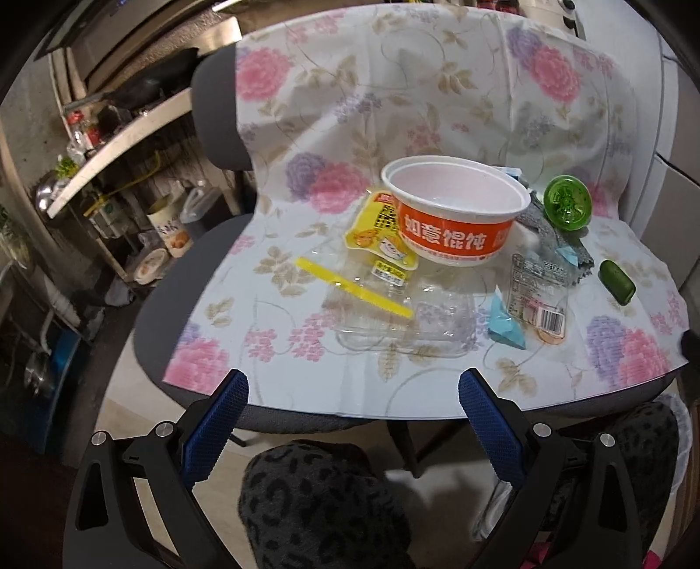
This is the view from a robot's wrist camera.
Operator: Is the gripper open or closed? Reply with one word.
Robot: Open
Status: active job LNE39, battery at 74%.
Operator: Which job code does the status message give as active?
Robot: The active job code is LNE39.
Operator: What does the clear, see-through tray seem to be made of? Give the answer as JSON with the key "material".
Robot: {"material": "plastic"}
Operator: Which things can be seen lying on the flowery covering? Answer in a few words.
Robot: Tub, plastic wrappers, clear tray, green items
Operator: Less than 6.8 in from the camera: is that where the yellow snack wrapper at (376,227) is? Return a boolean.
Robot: False
